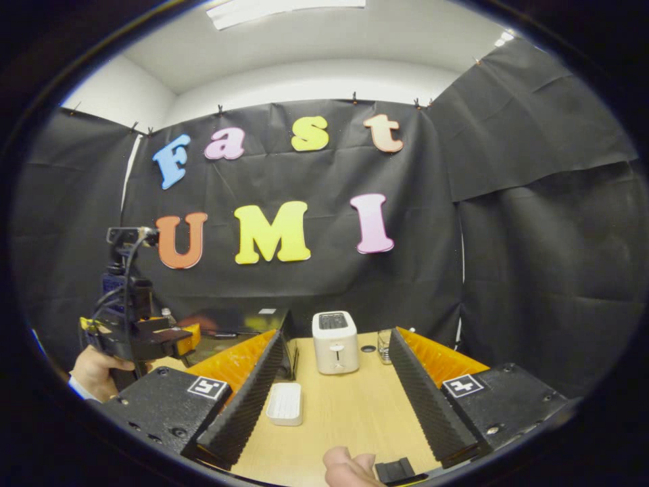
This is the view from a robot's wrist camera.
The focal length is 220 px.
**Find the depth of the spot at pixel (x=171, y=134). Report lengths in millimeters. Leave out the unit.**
946

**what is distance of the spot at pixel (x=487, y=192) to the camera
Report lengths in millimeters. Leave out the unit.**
698

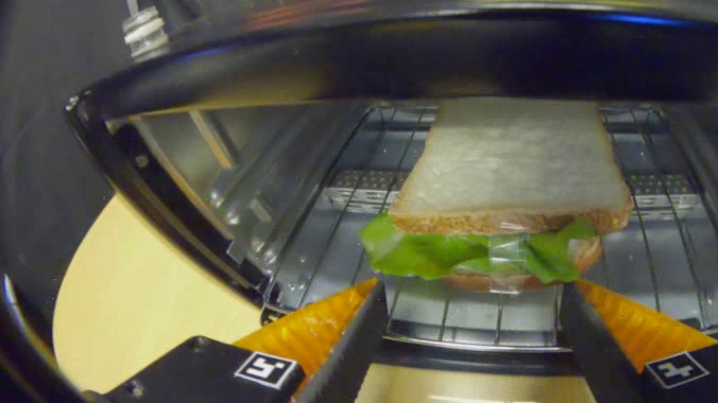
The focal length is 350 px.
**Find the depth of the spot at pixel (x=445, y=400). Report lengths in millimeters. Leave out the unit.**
169

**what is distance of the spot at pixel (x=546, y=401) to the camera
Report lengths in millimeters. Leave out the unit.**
143

